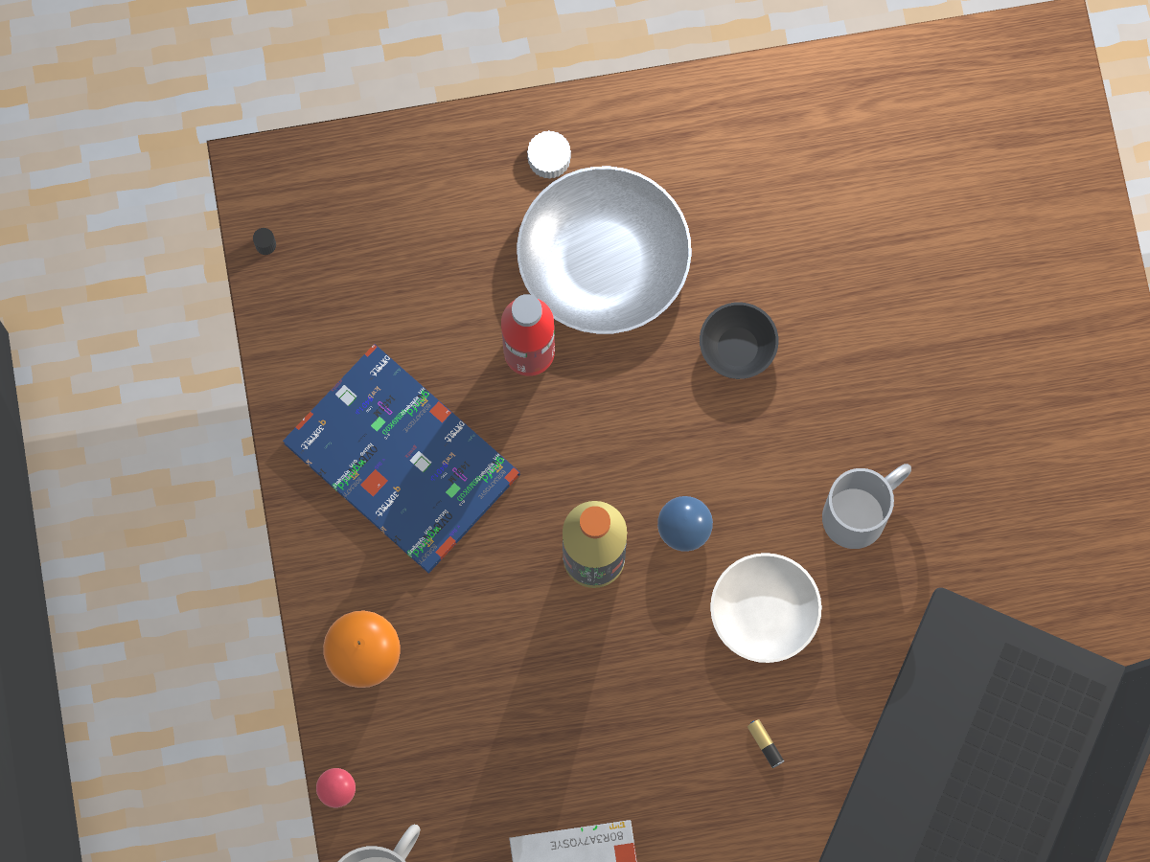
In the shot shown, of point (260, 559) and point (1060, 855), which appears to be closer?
point (1060, 855)

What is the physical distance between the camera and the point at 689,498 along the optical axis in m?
3.311

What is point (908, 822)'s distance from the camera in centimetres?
326.9

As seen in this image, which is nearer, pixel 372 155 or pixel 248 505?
pixel 372 155

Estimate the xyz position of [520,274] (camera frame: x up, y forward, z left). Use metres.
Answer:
(0.164, 3.374, 0.057)

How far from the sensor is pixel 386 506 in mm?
3340

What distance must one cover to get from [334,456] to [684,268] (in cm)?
41.4

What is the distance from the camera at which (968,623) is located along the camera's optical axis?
3.315 meters

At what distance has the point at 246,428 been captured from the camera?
4029mm

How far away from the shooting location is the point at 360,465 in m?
3.349

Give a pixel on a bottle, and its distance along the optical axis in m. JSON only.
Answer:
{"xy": [594, 544], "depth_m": 3.180}

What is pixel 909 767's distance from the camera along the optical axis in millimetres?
3282

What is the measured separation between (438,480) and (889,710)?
1.708 ft

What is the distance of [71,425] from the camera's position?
13.221 feet

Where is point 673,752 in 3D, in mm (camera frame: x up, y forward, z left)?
(-328, 3297, -100)

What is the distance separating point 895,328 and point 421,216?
51.5 centimetres

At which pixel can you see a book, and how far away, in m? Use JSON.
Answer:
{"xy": [402, 458], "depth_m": 3.351}

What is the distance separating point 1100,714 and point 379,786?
29.09 inches

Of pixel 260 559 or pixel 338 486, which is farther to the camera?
pixel 260 559
